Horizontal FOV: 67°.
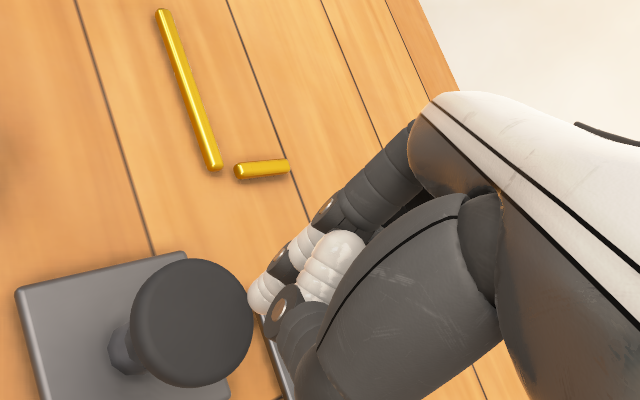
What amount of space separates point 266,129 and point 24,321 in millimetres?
220

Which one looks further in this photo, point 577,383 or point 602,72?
point 602,72

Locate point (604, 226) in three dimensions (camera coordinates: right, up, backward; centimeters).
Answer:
(3.7, -0.3, -6.3)

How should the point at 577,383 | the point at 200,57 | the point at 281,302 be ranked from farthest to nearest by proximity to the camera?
the point at 200,57
the point at 281,302
the point at 577,383

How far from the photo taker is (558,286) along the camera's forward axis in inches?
2.48

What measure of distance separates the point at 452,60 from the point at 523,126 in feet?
2.726

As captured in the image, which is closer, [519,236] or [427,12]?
[519,236]

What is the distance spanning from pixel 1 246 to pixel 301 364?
20.1cm

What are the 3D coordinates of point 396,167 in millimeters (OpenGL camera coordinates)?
(22, 9, -139)

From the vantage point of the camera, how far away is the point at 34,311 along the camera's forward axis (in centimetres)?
22.4

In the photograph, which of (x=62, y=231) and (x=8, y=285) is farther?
(x=62, y=231)

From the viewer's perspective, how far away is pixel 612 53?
2.276ft

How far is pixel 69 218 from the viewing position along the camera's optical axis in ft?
0.865

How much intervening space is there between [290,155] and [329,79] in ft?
0.375

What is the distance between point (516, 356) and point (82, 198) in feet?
0.850

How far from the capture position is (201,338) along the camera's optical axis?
7.58 inches

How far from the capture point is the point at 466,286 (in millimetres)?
81

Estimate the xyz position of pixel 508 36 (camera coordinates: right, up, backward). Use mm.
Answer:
(309, 268, -792)

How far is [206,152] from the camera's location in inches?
12.98

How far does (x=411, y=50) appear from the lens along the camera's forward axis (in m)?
0.601

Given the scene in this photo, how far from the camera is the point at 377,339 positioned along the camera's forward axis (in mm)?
89

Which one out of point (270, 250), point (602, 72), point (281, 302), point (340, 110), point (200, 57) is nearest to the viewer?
point (281, 302)

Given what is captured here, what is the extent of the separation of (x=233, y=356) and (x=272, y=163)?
0.188m
